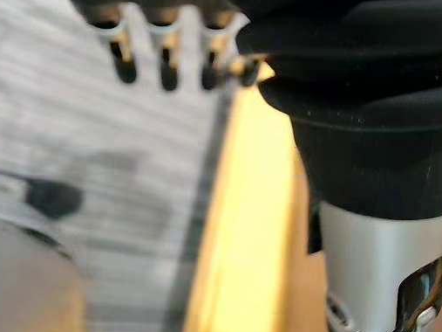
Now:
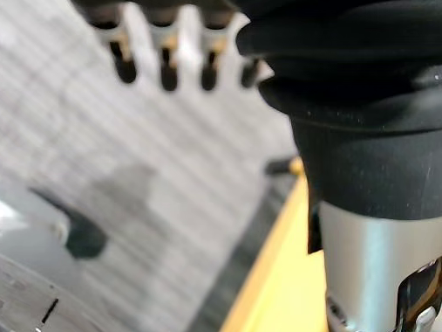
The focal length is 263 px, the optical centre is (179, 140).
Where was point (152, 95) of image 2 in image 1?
[73, 44]
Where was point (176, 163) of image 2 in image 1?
[124, 105]
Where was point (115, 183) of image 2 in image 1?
[71, 143]
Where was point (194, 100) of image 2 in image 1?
hidden
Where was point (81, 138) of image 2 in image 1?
[16, 111]
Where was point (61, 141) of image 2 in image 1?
out of view
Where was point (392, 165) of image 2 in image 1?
on the gripper
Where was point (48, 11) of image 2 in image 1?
out of view
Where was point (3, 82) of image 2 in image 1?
out of view
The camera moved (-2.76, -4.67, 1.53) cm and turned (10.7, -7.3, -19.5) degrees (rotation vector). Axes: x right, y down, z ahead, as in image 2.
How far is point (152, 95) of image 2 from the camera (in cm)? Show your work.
Same point in image 1: (73, 44)
Lens distortion: small
With the camera's turn undone = (73, 44) rotated by (-10.7, 7.3, 19.5) degrees = (141, 77)
Shift in y = 77 − 95 = -18 px
Pixels from centre = 77 − 140 = -63 px
Depth = (focal length × move down − pixels from centre × move ahead) / shift = (263 × (-4.67) − (-63) × 1.53) / (-18) = (-1228.21 − (-96.39)) / (-18) = -1131.82 / (-18) = 62.9 cm
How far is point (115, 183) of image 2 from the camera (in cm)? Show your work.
Same point in image 1: (71, 143)
Lens distortion: small
With the camera's turn undone = (71, 143) rotated by (-10.7, 7.3, 19.5) degrees = (104, 161)
Shift in y = 161 − 183 = -22 px
Pixels from centre = 161 − 140 = 21 px
Depth = (focal length × move down − pixels from centre × move ahead) / shift = (263 × (-4.67) − 21 × 1.53) / (-22) = (-1228.21 − 32.13) / (-22) = -1260.34 / (-22) = 57.3 cm
